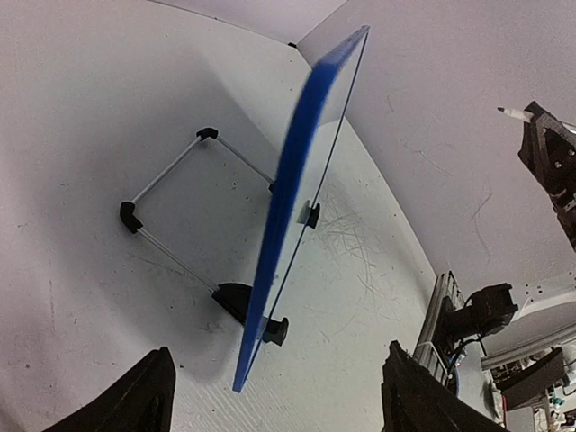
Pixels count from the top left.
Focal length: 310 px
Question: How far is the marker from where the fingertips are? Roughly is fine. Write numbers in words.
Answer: eleven inches

